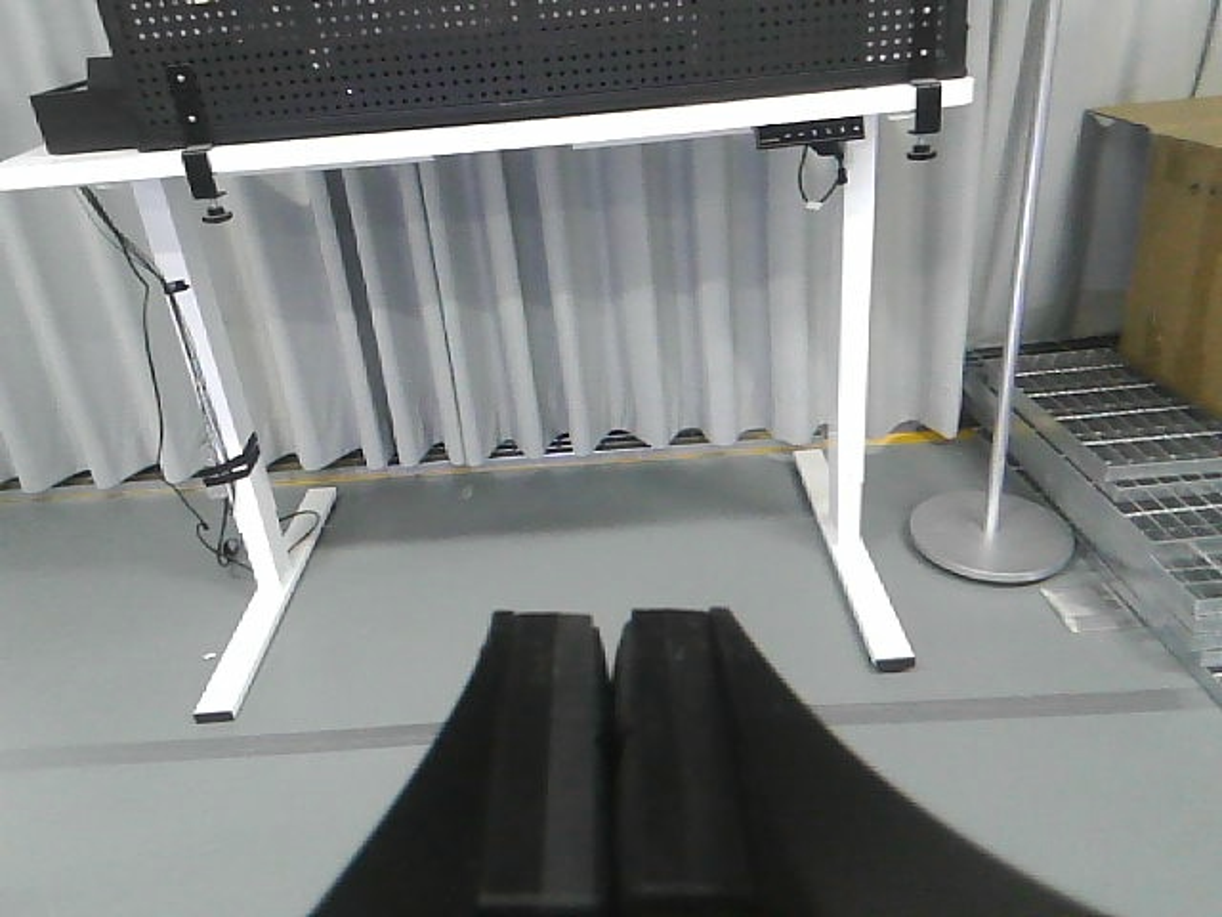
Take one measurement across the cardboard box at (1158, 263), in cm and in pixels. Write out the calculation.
Physical span ≈ 54.6 cm
Edge pixels: (1158, 104), (1158, 379)
Span in pixels = 379 - 104 = 275 px
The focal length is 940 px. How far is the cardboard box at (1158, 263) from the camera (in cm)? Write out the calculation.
Distance = focal length * physical span / span in pixels = 940 * 54.6 / 275 = 186.6 cm
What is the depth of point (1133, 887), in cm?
111.0
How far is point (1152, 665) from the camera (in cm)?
144.0
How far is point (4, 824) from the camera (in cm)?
133.2
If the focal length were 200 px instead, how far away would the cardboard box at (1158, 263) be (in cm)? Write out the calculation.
Distance = focal length * physical span / span in pixels = 200 * 54.6 / 275 = 39.7 cm
